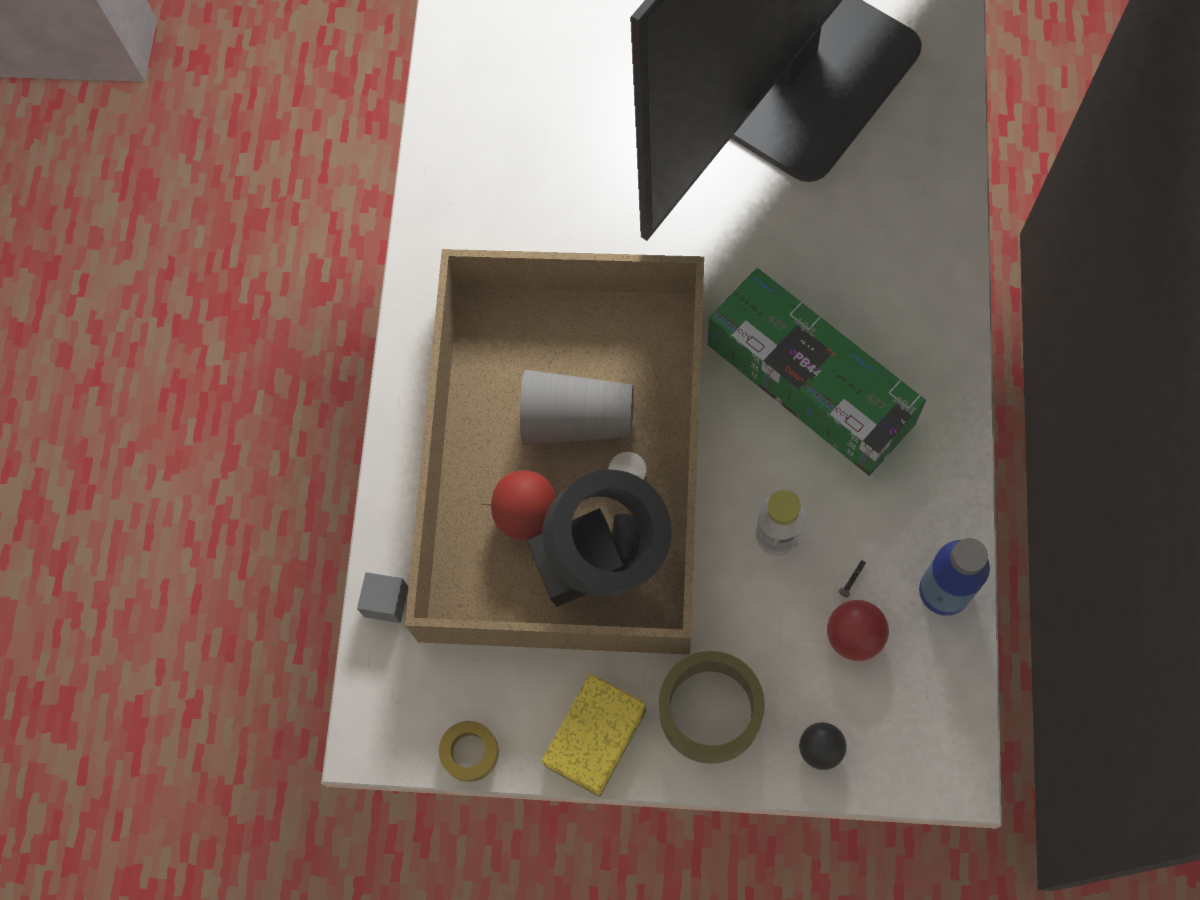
proximity winner pixel (550, 802) vs the bottle near (780, 523): the bottle near (780, 523)
proximity winner pixel (439, 178) vs the sponge near (594, 734): the sponge near (594, 734)
the cup near (573, 409) z distance from camera: 1.44 meters
the ball near (822, 746) distance to camera: 1.35 meters
pixel (643, 577) distance from viewpoint: 1.36 meters
pixel (431, 563) range from camera: 1.46 meters
